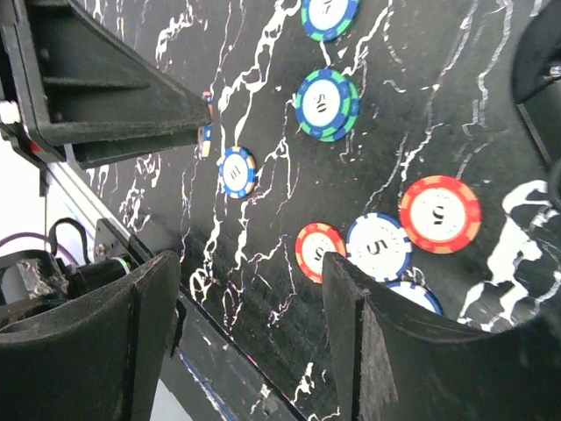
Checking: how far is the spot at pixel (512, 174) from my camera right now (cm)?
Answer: 17 centimeters
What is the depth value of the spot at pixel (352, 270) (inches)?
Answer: 5 inches
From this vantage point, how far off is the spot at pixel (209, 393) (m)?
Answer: 0.36 meters
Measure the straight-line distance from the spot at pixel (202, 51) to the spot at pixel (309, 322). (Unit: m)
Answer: 0.23 meters
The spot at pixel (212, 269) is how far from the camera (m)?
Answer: 0.33 meters
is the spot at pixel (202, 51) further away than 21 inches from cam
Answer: no
